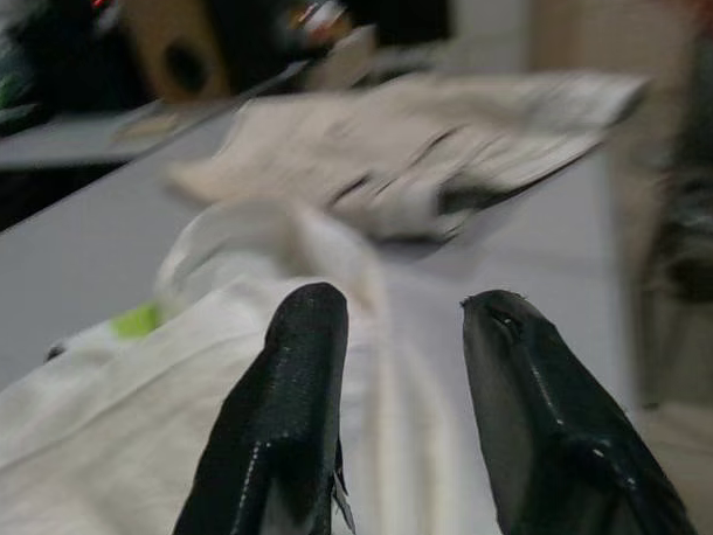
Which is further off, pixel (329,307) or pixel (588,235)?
Pixel (588,235)
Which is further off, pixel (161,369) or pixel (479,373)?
Pixel (161,369)
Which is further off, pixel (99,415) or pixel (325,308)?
Pixel (99,415)
